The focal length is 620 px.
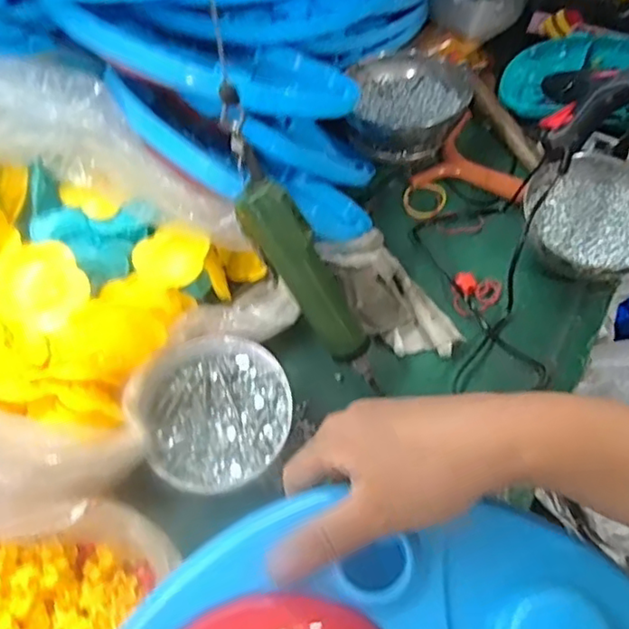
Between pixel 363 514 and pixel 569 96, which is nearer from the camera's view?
pixel 363 514

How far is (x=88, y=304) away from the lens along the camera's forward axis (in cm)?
55.8

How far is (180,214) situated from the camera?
0.58m

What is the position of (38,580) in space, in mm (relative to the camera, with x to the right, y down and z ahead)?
(-225, 216, 503)

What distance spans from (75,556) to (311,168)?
1.399ft

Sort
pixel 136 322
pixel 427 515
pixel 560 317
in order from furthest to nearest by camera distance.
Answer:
pixel 560 317
pixel 136 322
pixel 427 515

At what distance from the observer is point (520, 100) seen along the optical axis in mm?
759

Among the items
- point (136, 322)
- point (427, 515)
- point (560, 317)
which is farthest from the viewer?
point (560, 317)

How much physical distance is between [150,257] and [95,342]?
0.11 m

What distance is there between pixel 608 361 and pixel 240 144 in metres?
0.60

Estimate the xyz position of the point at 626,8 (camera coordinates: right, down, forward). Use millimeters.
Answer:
(365, -358, 724)

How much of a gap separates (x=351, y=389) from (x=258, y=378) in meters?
0.10

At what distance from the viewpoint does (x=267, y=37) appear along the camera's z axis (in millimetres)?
572

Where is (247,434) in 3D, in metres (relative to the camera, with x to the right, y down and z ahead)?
(-0.065, 0.115, 0.593)

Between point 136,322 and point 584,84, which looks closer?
point 136,322

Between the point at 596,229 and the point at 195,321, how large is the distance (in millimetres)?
431

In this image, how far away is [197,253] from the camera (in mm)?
621

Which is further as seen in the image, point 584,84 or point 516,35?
point 516,35

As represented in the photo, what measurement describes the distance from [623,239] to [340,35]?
1.272 ft

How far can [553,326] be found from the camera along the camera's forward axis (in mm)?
652

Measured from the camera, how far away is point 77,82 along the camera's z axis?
1.803 feet

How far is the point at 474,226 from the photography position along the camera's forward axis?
699 millimetres

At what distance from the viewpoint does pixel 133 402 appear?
55.3cm
